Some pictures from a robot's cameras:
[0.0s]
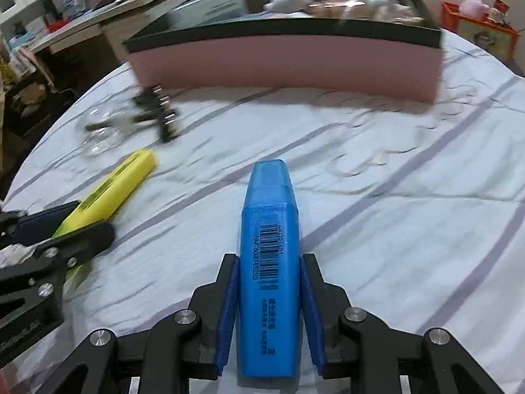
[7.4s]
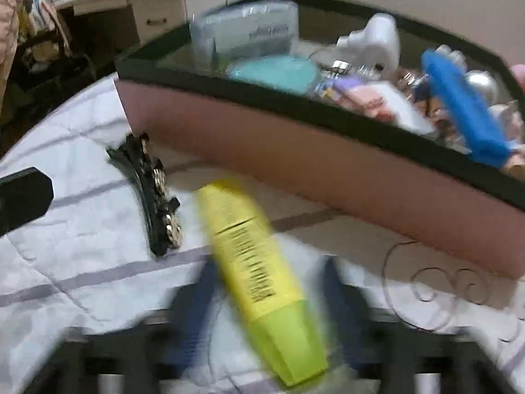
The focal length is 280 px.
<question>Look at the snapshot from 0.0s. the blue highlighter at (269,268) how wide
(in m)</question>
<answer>0.023</answer>
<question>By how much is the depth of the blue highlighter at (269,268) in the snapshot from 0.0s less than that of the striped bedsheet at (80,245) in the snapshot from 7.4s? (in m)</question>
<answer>0.020</answer>
